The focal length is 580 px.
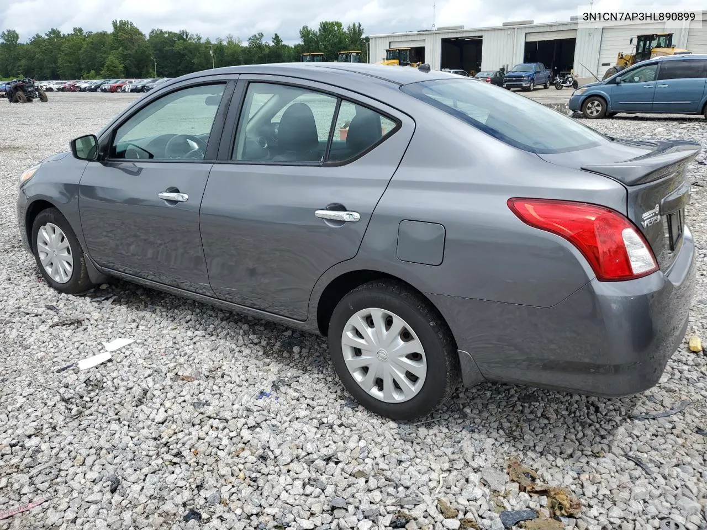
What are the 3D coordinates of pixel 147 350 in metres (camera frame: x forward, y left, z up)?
(3.72, 1.33, -0.55)

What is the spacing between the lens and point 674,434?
8.93ft

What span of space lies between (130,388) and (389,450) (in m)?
1.56

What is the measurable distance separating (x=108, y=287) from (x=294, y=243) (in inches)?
98.8

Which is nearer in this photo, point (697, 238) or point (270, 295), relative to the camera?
point (270, 295)

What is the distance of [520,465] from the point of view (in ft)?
8.50

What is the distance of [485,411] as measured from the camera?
118 inches

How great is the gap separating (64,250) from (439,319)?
3.19 m

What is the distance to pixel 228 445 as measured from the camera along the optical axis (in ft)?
9.12

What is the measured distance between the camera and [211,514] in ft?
7.77

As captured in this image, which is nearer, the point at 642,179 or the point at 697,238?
the point at 642,179

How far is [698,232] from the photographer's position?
5.73 meters

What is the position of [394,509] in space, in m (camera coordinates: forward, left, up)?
(2.37, -0.17, -1.01)

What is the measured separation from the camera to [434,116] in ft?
8.57

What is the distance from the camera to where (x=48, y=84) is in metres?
74.8

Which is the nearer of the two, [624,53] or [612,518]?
[612,518]

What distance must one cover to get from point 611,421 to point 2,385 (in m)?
3.34

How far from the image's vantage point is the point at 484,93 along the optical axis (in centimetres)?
314

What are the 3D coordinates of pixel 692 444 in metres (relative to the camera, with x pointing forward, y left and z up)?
(2.65, -1.56, -0.82)

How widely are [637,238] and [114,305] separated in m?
3.68

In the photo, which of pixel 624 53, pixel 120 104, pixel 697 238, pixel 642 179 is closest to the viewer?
pixel 642 179

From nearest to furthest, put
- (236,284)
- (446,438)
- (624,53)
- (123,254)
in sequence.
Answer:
(446,438) < (236,284) < (123,254) < (624,53)

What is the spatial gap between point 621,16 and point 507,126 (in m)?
49.7
